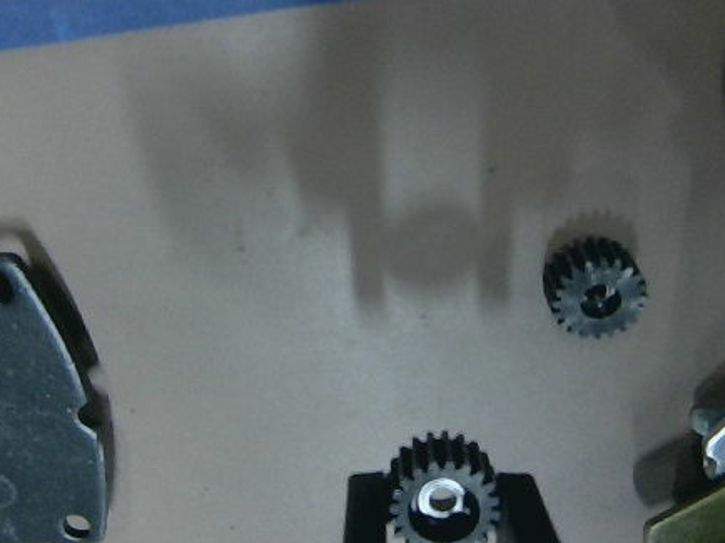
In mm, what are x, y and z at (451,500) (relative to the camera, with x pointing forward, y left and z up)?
(156, -18, -45)

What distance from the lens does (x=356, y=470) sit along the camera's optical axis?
0.743 ft

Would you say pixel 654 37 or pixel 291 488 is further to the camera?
pixel 291 488

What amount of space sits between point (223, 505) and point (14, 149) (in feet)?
0.392

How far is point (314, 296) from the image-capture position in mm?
193

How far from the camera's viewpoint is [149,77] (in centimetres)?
16.1

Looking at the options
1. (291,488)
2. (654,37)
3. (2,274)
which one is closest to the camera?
(654,37)

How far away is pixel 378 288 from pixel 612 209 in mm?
59

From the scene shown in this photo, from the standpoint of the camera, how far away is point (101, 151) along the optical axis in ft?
0.560

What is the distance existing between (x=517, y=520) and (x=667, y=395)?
9.8cm

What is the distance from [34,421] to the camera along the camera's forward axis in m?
0.195

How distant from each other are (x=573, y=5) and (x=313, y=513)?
0.527ft

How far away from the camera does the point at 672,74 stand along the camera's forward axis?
0.534 ft

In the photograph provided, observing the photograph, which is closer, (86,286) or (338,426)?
(86,286)

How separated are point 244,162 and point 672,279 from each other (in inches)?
4.26

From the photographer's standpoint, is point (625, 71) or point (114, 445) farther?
point (114, 445)

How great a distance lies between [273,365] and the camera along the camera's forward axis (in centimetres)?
20.5

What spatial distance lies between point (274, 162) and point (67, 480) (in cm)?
10.2

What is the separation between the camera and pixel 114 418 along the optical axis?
213 millimetres

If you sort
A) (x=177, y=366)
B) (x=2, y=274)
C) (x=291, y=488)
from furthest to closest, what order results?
(x=291, y=488)
(x=177, y=366)
(x=2, y=274)

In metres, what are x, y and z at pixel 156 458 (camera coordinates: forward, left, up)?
(0.222, 0.057, -0.052)

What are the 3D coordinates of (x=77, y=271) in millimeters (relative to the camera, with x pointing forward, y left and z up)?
(187, 67, 0)

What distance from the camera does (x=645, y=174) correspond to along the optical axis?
17.7 cm
